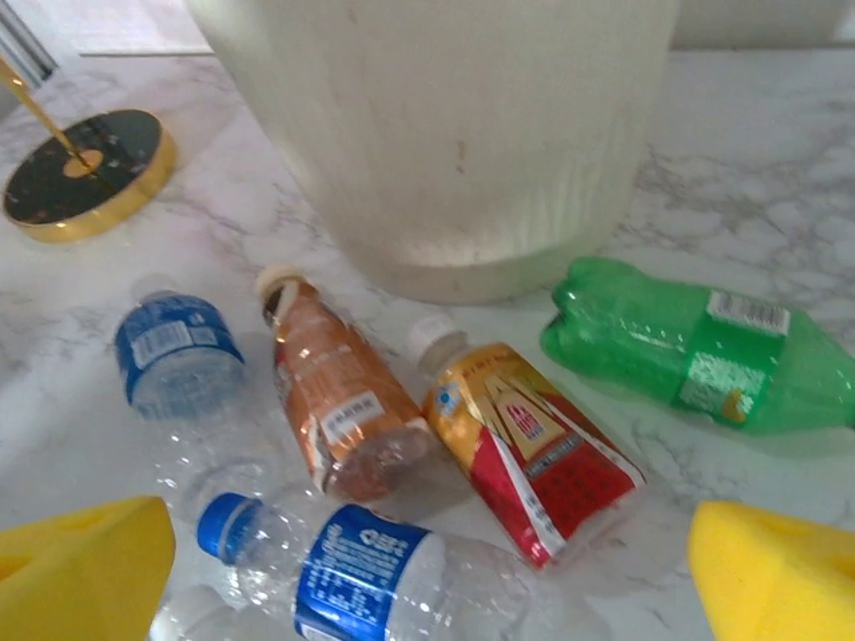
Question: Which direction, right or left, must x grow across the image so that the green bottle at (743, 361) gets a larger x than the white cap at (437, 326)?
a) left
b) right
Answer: b

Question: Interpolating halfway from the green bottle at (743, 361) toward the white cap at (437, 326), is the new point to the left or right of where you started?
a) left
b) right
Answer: a

